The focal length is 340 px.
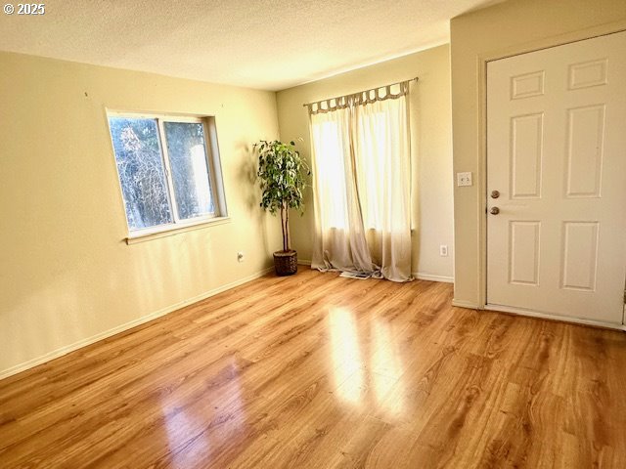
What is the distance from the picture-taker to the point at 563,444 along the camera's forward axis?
5.02 ft

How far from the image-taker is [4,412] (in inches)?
84.6

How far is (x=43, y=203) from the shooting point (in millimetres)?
2697

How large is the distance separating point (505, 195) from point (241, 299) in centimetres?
274

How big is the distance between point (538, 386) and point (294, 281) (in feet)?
9.01

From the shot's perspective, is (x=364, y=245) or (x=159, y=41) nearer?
(x=159, y=41)

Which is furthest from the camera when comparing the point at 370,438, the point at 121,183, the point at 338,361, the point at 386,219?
the point at 386,219

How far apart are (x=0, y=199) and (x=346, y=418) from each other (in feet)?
9.29

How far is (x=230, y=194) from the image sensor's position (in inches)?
163

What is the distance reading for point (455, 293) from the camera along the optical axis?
10.1 feet

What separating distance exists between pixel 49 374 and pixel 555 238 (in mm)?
3931

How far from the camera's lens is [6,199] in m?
2.52

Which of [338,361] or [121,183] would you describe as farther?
[121,183]

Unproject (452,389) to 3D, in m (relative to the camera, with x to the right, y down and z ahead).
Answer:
(0.80, 0.89, 1.97)

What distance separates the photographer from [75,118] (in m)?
2.86

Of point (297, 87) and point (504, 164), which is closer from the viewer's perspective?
point (504, 164)

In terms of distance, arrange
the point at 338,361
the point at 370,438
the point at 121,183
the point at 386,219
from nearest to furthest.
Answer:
the point at 370,438, the point at 338,361, the point at 121,183, the point at 386,219

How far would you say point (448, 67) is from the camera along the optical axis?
3.35 m

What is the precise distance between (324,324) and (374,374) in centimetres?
86

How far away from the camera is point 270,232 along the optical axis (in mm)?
4727

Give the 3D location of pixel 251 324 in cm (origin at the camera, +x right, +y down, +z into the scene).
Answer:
(-55, 82, 310)

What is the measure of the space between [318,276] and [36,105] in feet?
10.5

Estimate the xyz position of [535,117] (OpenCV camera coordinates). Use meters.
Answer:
(1.64, -0.86, 2.52)
